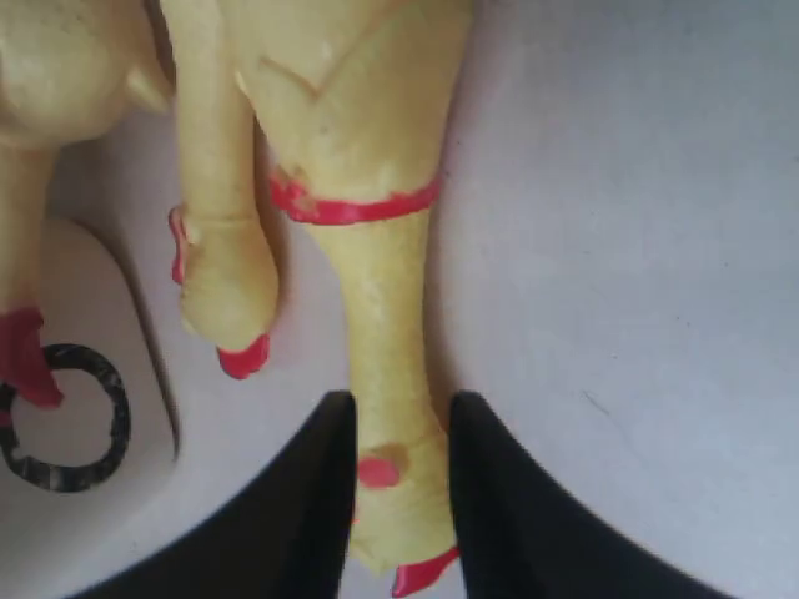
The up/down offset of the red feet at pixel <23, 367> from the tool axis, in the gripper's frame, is 0.044 meters down.
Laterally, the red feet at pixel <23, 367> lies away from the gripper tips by 0.142 meters to the left.
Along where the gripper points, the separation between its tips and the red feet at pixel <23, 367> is 0.105 meters.
